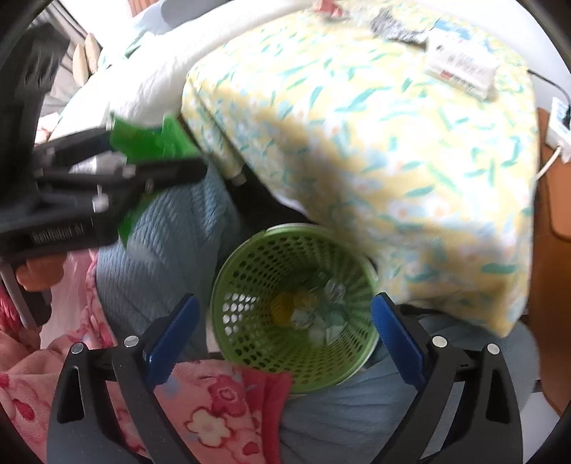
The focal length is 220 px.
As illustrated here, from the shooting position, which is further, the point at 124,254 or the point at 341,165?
the point at 124,254

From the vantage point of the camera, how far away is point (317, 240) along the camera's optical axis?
356 millimetres

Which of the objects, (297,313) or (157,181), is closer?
(157,181)

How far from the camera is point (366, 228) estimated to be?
0.194m

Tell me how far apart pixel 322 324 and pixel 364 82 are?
0.493 m

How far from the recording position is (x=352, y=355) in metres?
0.297

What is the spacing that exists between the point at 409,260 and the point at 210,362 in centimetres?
21.1

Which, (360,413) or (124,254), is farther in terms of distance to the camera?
(124,254)

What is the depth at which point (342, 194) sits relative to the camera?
180 mm

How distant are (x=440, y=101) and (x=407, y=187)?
8.6 centimetres

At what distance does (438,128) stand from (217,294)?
1.174ft

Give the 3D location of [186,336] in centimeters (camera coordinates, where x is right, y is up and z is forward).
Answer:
(-4.7, -4.8, 8.9)

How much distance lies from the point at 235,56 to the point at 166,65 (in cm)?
11.6

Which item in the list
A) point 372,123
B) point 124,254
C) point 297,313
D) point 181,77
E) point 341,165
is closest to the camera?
point 372,123

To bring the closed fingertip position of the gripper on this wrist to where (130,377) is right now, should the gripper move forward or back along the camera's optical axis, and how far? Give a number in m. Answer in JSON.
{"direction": "back", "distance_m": 0.085}

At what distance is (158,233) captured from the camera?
0.219 meters

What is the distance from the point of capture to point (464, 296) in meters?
0.116

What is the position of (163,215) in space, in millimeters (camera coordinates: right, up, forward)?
(-139, 22, 223)

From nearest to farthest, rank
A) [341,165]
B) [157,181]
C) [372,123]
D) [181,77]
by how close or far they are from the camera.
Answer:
[157,181] < [372,123] < [341,165] < [181,77]

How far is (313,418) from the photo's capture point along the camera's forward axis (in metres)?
0.158

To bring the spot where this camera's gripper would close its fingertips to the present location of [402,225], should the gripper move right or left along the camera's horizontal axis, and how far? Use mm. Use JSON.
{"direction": "right", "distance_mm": 78}

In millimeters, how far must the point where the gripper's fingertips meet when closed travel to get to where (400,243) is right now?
101

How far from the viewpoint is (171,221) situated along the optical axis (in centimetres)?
23.1

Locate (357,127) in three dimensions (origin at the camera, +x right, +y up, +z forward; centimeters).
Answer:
(4.6, 6.8, 12.2)

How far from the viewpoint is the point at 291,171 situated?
0.780ft

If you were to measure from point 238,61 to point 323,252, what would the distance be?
0.340 m

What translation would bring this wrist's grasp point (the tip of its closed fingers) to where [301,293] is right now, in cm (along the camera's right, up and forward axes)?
(4.0, -10.9, 40.1)
